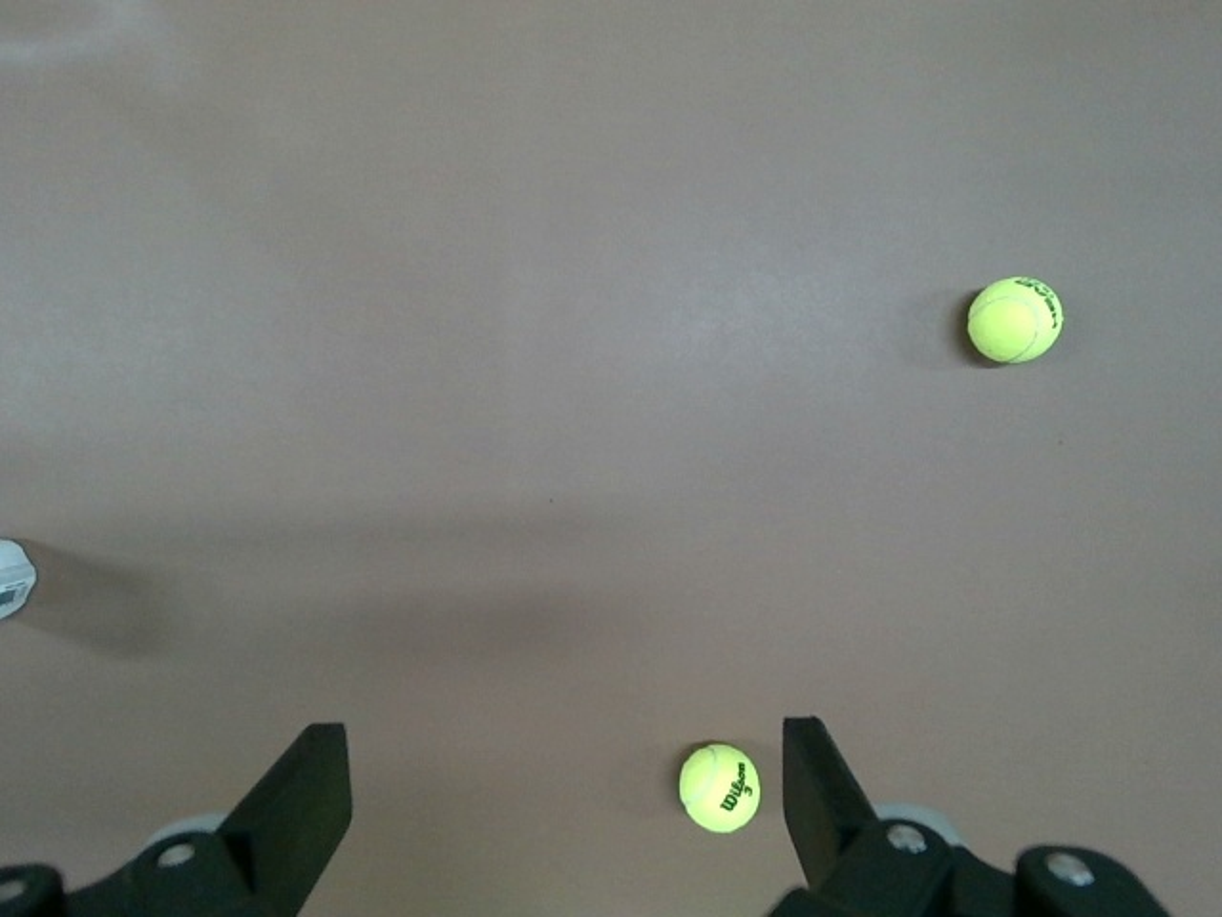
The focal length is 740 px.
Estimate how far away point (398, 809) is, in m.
0.672
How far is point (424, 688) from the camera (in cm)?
66.1
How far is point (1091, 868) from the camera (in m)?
0.094
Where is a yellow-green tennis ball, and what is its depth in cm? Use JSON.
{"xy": [1016, 319], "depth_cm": 55.8}
